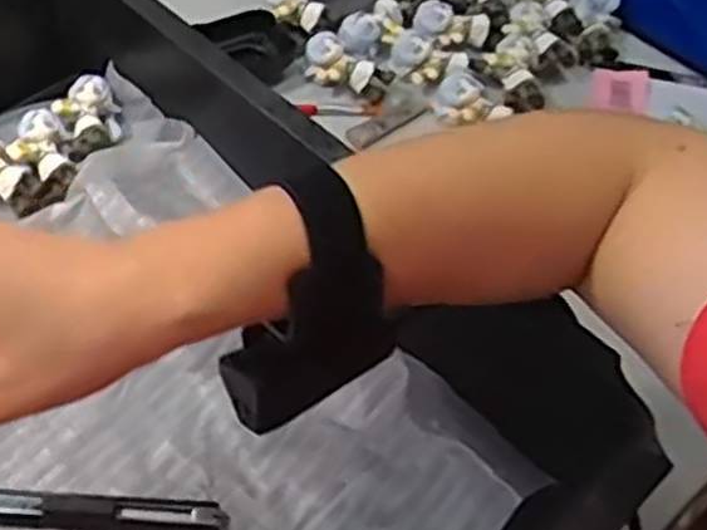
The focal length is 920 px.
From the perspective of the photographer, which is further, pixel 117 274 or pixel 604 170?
pixel 604 170

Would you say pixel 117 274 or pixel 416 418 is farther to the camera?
pixel 416 418

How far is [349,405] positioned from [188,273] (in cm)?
16.8

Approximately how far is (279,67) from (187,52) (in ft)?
0.39

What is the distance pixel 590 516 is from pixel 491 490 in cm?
4.9

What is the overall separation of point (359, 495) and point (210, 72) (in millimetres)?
245

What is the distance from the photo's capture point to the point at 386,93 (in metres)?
0.64

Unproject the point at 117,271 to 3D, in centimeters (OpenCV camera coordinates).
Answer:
(-8.0, 0.2, 30.3)

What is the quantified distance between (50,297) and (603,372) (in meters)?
0.26

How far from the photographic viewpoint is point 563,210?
0.38 metres

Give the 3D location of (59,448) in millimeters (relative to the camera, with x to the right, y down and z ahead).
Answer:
(-151, 95, 456)

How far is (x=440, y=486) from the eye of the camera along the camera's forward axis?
17.22 inches

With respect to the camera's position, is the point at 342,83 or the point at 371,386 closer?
the point at 371,386

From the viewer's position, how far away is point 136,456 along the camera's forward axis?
0.46 metres

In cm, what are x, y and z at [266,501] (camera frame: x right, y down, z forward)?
(-4.4, 11.9, 46.0)

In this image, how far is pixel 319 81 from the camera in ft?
2.08

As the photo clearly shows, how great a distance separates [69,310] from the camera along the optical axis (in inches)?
11.33

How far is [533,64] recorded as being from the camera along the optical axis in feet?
2.14

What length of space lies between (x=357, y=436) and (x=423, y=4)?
33.2 cm

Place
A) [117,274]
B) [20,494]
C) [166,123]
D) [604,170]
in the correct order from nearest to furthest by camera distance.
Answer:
[117,274], [604,170], [20,494], [166,123]

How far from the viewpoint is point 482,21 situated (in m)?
0.65

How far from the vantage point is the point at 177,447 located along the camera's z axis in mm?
467

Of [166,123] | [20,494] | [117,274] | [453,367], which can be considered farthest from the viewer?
[166,123]
